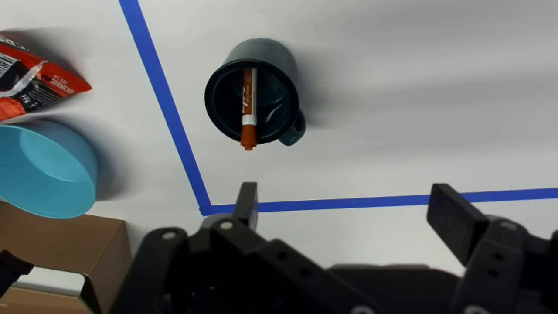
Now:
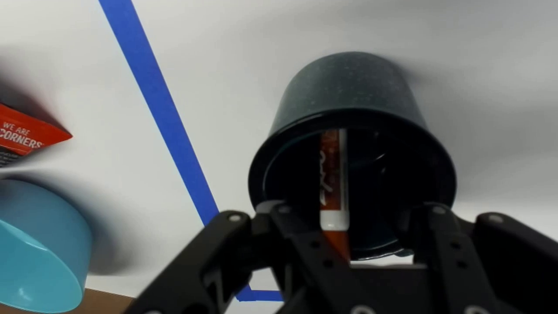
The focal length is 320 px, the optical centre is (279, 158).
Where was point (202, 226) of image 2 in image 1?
[177, 154]
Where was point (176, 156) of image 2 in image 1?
[161, 103]
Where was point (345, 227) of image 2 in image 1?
[254, 123]
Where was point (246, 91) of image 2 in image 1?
[206, 60]
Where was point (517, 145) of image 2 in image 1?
[356, 95]
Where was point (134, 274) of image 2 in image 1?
[126, 198]
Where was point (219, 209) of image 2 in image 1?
[189, 141]
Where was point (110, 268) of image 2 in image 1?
[107, 194]
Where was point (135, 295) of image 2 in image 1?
[125, 218]
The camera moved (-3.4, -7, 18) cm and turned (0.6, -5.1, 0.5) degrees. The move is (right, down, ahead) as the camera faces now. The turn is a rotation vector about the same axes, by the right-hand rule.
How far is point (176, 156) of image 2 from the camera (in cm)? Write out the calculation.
Same point in image 1: (161, 103)
Lens distortion: small
Corrected for the turn = (161, 103) rotated by (-0.6, 5.1, -0.5) degrees = (192, 109)
Shift in y = 109 - 156 = -47 px
Pixels from centre = 109 - 158 = -49 px
Depth = (focal length × move down - pixels from centre × move ahead) / shift = (320 × (-7) - (-49) × 18) / (-47) = (-2240 - (-882)) / (-47) = -1358 / (-47) = 28.9 cm
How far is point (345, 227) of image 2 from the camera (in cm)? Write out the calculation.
Same point in image 1: (254, 123)
Lens distortion: small
Corrected for the turn = (254, 123) rotated by (-0.6, 5.1, -0.5) degrees = (282, 127)
Shift in y = 127 - 227 = -100 px
Pixels from centre = 127 - 158 = -31 px
Depth = (focal length × move down - pixels from centre × move ahead) / shift = (320 × (-7) - (-31) × 18) / (-100) = (-2240 - (-558)) / (-100) = -1682 / (-100) = 16.8 cm
